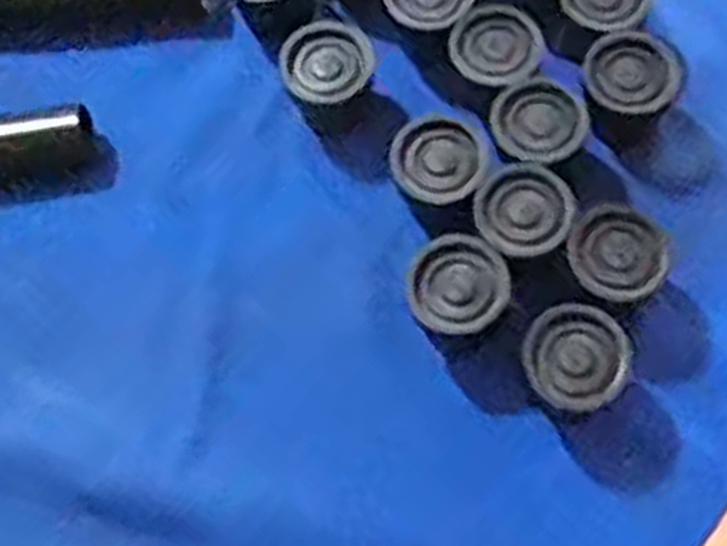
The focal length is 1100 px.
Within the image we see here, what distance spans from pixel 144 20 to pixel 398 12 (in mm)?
110

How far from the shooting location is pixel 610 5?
413 millimetres

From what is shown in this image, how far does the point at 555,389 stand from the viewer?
1.197ft

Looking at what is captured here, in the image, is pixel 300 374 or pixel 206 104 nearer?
pixel 300 374

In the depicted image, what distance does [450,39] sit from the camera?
41.3 centimetres

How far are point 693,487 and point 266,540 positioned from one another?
5.72 inches

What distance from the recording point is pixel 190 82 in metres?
0.450

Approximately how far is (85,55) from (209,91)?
5.4cm

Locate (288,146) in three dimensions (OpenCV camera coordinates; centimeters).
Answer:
(-3.0, -5.1, 43.8)

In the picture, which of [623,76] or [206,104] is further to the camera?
[206,104]

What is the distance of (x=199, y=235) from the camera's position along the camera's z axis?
0.425 metres

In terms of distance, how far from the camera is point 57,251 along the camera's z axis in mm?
424

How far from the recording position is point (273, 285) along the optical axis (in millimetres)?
414

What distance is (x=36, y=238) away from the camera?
0.426 meters

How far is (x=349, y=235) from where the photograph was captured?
0.420 m

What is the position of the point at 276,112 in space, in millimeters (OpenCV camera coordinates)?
(-35, -65, 443)

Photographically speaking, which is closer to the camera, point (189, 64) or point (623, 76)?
point (623, 76)

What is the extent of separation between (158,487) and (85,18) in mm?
195

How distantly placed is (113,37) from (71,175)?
0.209ft

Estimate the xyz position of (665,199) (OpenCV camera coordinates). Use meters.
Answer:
(0.115, -0.028, 0.414)

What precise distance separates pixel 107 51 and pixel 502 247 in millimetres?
189
